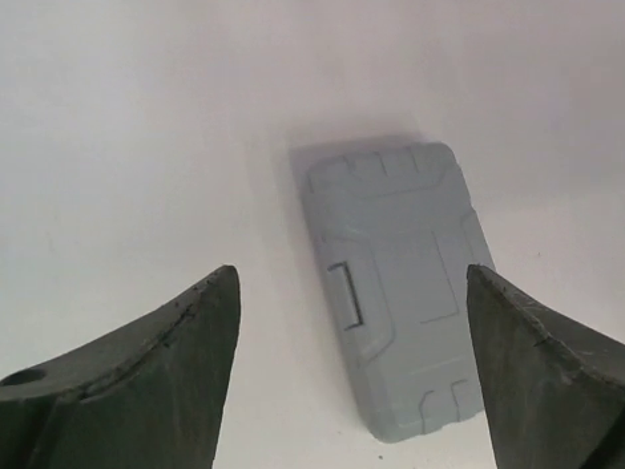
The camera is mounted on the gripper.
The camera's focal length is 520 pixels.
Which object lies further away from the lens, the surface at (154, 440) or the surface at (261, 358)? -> The surface at (261, 358)
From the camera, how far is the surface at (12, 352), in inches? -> 13.2 inches
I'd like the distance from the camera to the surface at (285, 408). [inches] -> 14.0 inches
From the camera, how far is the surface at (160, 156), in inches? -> 15.3 inches
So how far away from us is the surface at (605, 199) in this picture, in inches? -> 18.3 inches
